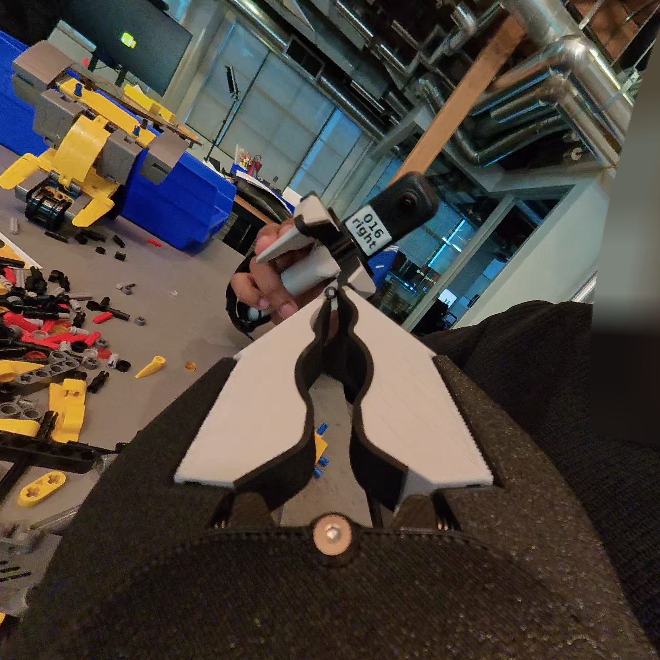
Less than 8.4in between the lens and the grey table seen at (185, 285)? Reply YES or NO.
NO
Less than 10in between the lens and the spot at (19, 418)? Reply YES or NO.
YES
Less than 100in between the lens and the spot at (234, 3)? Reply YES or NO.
NO
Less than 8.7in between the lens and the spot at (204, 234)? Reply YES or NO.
NO
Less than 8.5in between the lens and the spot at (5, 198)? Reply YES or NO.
NO
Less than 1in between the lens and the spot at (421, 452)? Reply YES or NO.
NO
